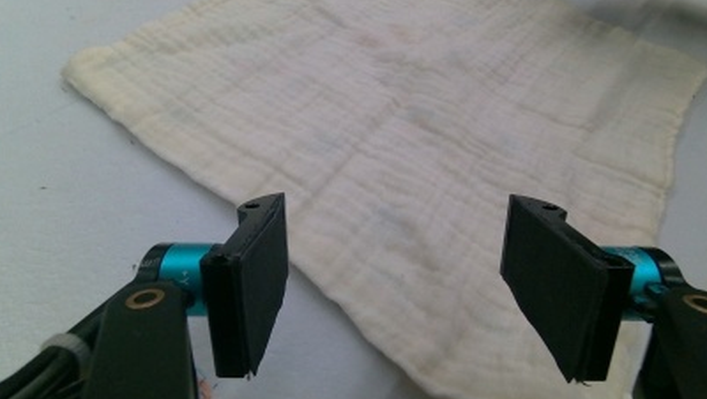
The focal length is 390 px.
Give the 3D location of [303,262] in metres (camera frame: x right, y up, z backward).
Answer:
(-0.019, -0.024, -0.147)

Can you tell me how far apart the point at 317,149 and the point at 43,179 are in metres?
0.117

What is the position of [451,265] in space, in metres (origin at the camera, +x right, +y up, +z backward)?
(0.039, -0.026, -0.151)

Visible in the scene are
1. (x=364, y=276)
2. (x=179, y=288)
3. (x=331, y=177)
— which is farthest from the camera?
(x=331, y=177)

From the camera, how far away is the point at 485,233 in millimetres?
162

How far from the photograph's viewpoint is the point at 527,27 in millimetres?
274

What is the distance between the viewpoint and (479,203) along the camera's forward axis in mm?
171

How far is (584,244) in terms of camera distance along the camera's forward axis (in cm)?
7.5

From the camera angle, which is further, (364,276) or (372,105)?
(372,105)

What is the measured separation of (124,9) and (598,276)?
0.296 metres

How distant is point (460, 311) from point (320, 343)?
0.052 metres

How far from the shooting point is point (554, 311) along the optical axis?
0.078m

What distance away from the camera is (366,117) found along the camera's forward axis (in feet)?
0.659

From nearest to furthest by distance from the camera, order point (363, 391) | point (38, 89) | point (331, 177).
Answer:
1. point (363, 391)
2. point (331, 177)
3. point (38, 89)

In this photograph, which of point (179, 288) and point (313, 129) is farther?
point (313, 129)

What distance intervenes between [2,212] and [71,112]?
2.38 inches

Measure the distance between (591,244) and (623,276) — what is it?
1.1 centimetres

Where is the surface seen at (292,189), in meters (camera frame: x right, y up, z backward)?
(-0.026, 0.004, -0.168)

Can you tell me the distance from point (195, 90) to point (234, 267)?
0.164 metres

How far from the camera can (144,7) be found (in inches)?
9.88

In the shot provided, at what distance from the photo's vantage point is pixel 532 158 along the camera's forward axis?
0.192 metres

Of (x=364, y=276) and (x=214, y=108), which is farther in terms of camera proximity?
(x=214, y=108)

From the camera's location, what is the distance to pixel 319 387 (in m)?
0.121
